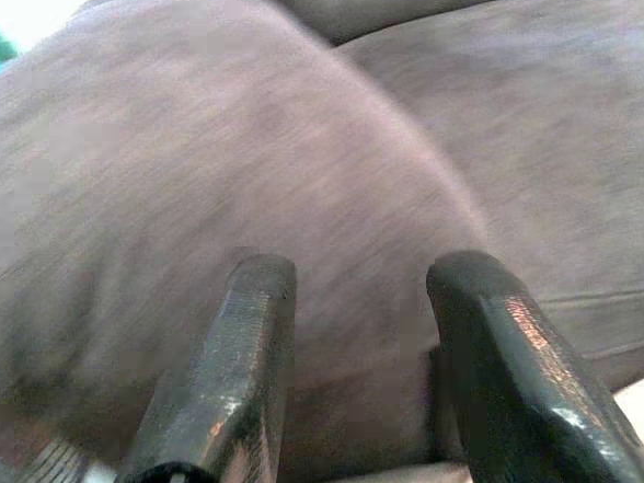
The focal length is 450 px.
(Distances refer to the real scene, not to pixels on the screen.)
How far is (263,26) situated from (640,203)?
0.273 metres

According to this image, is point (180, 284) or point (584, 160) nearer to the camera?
point (180, 284)

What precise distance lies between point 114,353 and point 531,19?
55.3 centimetres

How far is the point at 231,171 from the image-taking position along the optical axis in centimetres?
15.3

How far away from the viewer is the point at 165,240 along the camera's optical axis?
0.467ft

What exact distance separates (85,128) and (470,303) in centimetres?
14.7

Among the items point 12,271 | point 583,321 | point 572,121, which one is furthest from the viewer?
point 572,121

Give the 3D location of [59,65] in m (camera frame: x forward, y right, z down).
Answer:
(0.203, -0.118, -0.080)

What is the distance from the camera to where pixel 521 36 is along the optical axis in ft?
1.511

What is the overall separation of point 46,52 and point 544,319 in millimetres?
253

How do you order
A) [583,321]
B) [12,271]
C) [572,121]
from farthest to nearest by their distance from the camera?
[572,121]
[583,321]
[12,271]

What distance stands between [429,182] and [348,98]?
0.190 feet

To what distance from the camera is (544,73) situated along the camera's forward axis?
390 millimetres

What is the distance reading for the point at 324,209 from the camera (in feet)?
0.517

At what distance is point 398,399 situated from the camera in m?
0.277

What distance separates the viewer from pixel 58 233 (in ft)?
0.451

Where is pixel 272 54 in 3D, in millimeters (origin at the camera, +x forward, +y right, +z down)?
(225, -25, -95)

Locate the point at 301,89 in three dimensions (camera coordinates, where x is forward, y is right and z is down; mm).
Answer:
(197, -9, -68)

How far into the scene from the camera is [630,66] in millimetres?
376

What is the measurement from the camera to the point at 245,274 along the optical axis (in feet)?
0.280

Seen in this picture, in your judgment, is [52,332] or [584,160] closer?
[52,332]

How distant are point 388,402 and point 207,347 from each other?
0.236m
